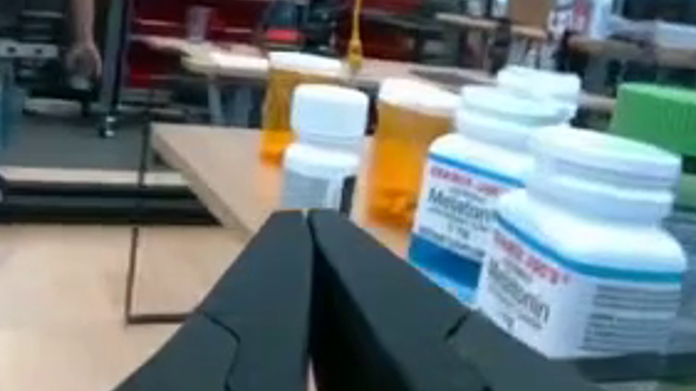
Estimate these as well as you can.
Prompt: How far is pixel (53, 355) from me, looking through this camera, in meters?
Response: 0.51

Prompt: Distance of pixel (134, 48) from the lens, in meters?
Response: 4.08

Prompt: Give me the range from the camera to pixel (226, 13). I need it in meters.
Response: 4.21

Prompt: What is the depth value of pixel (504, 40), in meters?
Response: 3.59

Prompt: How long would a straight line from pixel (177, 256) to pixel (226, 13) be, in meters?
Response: 3.67

